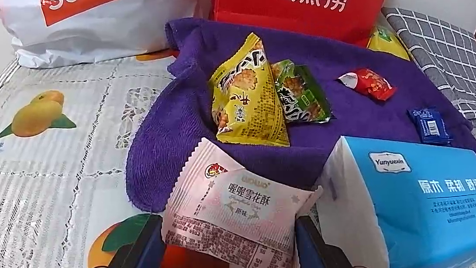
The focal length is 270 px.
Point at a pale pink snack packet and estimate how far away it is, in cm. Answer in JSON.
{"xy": [237, 216], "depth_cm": 11.1}
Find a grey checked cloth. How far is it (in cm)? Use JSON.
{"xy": [446, 53], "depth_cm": 36.4}
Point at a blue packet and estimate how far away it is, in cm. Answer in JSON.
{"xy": [426, 120], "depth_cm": 25.3}
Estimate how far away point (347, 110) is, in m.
0.262
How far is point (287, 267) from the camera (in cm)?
10.7
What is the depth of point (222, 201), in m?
0.115
